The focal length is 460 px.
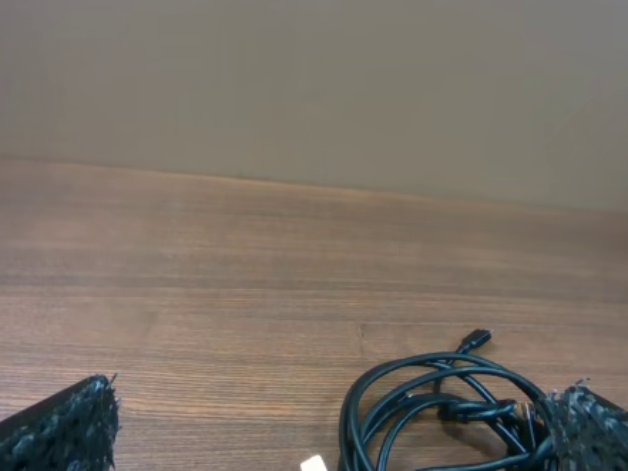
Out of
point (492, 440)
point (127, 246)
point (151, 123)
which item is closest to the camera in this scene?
point (492, 440)

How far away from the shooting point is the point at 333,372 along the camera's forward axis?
1.095 feet

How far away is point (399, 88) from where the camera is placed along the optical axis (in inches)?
22.53

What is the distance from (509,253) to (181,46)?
1.458 feet

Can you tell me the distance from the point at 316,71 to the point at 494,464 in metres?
0.457

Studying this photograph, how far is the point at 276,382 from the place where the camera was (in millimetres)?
320

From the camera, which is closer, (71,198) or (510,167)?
(71,198)

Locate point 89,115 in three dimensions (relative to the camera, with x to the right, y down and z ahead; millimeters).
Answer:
(-271, -144, 576)

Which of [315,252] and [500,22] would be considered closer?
[315,252]

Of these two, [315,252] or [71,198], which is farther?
[71,198]

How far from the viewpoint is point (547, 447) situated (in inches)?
10.20

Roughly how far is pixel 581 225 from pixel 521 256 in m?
0.165

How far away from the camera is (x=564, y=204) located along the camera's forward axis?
2.171 feet

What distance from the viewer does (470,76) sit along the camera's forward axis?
1.857ft

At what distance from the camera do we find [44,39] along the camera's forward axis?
53.1 centimetres

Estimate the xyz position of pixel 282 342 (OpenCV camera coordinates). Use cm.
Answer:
(-2.3, 8.2, 35.5)

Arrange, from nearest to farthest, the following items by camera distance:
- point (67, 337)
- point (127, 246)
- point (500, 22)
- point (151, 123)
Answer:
point (67, 337) < point (127, 246) < point (500, 22) < point (151, 123)

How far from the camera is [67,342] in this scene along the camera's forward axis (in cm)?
33.3

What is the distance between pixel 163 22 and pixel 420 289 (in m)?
0.406

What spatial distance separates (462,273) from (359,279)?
0.113m

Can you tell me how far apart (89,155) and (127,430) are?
427mm

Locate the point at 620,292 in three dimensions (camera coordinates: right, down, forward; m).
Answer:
(0.328, 0.061, 0.471)

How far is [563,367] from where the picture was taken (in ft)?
1.184
